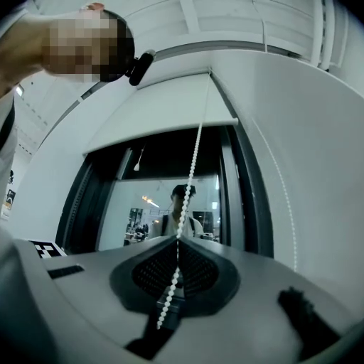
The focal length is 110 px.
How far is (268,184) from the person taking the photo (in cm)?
19.4

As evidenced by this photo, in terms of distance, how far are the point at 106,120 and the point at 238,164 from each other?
83.2cm

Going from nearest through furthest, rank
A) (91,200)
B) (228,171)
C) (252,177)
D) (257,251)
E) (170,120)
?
(257,251) → (252,177) → (228,171) → (170,120) → (91,200)

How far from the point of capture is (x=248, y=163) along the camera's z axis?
0.244 m

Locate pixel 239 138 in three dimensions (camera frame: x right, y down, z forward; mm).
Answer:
(172, -131, 288)

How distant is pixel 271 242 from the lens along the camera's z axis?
15.6 cm

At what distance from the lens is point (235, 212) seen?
0.770 ft

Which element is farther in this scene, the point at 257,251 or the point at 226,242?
the point at 226,242

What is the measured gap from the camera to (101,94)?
0.510 m

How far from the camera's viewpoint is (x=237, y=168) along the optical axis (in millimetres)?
292

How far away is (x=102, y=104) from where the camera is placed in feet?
1.768

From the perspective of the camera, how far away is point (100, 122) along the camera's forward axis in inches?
21.51

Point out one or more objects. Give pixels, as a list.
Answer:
- window (163, 206)
- chain (193, 166)

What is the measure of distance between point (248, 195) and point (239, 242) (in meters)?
0.108

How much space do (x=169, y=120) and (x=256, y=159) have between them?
0.319 metres

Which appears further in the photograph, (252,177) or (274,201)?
(252,177)

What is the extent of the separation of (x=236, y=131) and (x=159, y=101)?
0.463m

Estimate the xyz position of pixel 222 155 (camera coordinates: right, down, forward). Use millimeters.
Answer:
(127, -83, 317)
